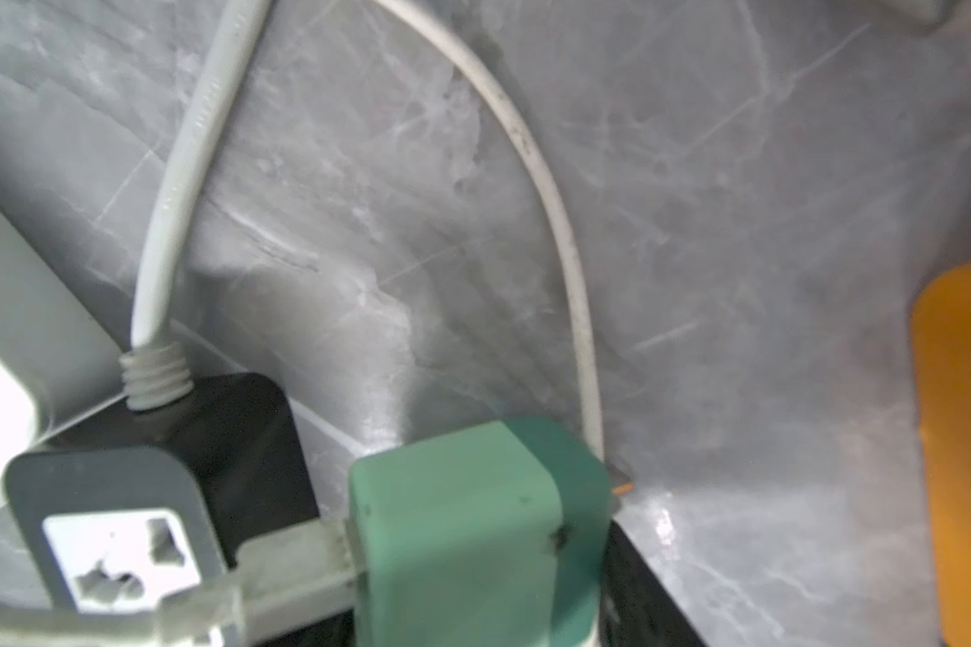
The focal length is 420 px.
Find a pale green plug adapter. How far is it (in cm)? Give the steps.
Position in the image: (481, 510)
Edges: (364, 561), (602, 551)
Apparent span = √((602 − 364)² + (561 − 551)²) = 238 px
Physical span ≈ 4.2 cm
Depth = focal length × physical span / apparent span = 420 × 4.2 / 238 = 7.4 cm
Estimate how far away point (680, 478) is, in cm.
10.0
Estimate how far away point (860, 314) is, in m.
0.09
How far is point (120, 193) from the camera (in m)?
0.10
